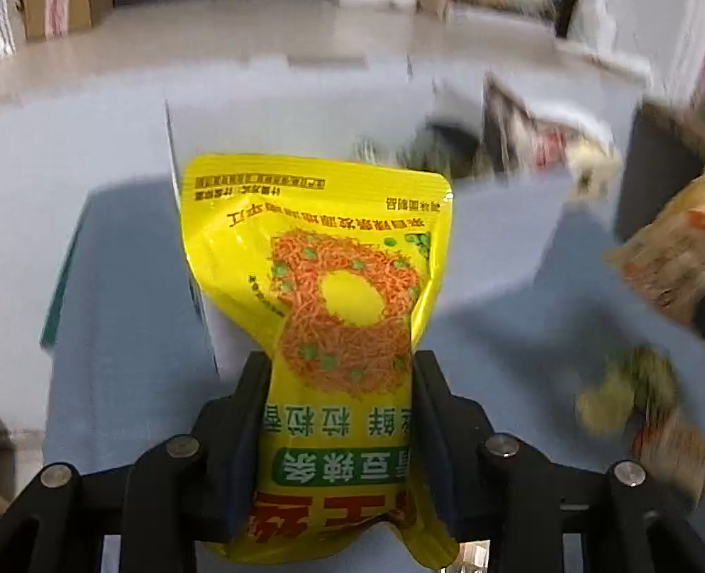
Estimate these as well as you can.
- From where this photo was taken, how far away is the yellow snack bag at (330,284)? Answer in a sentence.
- The yellow snack bag at (330,284) sits 11.2 cm from the camera.
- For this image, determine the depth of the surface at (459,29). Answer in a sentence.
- The z-distance from the camera to the surface at (459,29) is 63.4 cm.
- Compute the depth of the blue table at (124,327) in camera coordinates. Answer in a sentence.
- The blue table at (124,327) has a depth from the camera of 29.7 cm.
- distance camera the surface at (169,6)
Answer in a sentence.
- From the viewpoint of this photo, the surface at (169,6) is 65.1 cm away.
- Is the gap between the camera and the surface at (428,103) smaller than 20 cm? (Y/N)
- N
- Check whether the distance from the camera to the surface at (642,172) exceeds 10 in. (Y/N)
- Y
